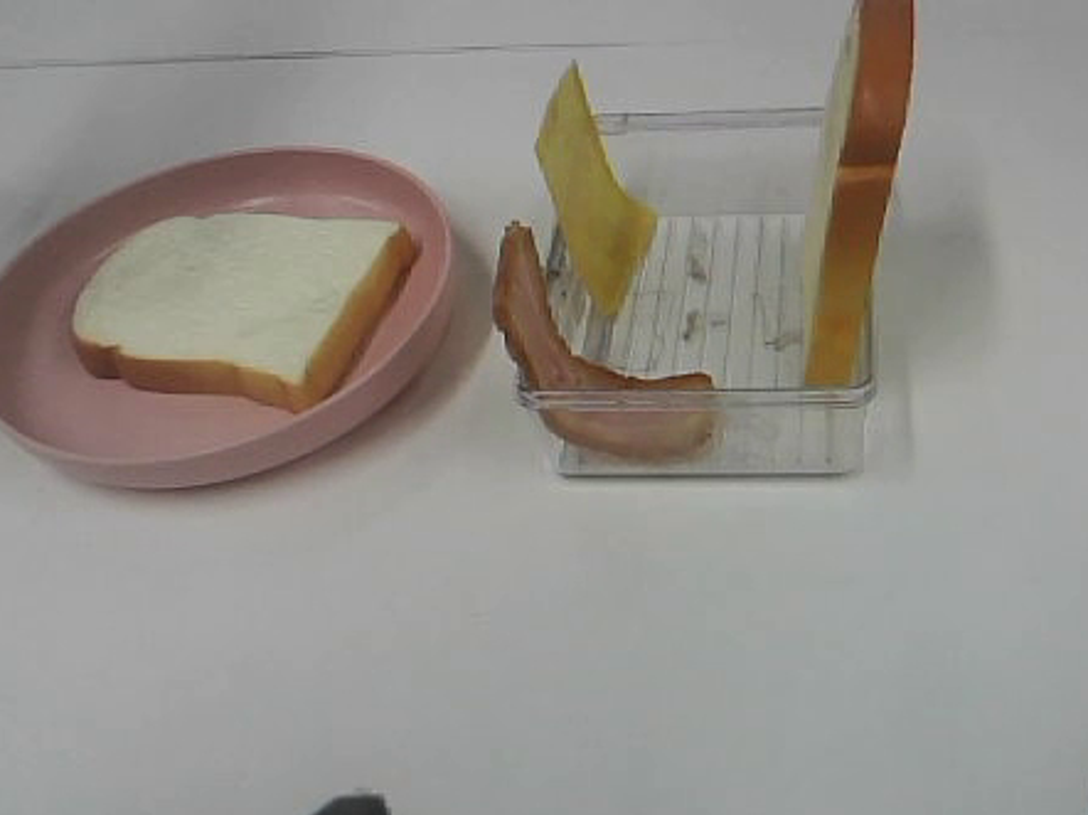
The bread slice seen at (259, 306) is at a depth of 51 cm.
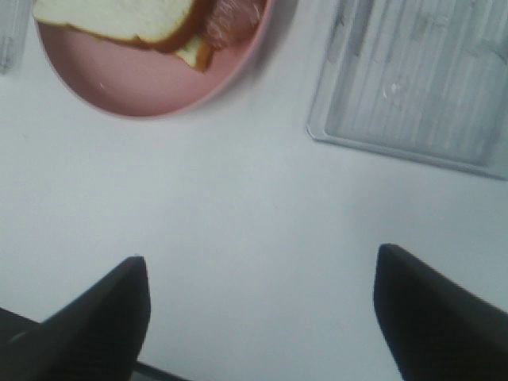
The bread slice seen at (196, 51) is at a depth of 30 cm.
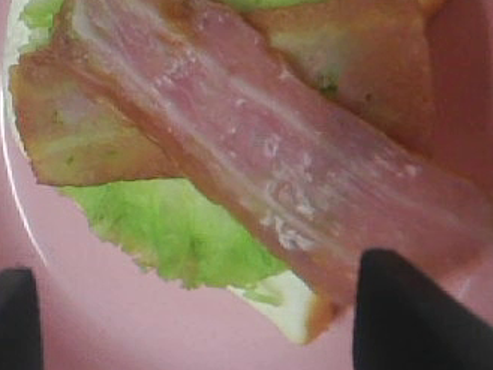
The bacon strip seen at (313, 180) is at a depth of 19 cm.
